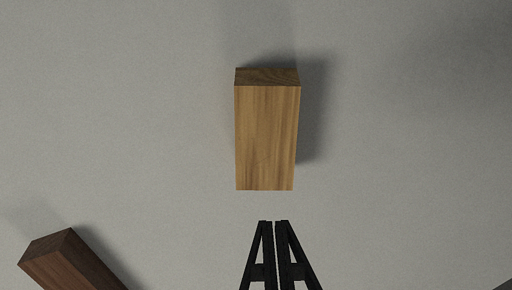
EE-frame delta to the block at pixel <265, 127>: Left: 0.0 cm, then up: 1.1 cm, then forward: 5.5 cm
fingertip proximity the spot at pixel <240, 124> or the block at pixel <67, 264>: The spot at pixel <240, 124>
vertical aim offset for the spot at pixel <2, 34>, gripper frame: Up: 5.0 cm
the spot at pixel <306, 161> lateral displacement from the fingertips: Right: 2.4 cm
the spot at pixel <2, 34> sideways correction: Left: 12.4 cm
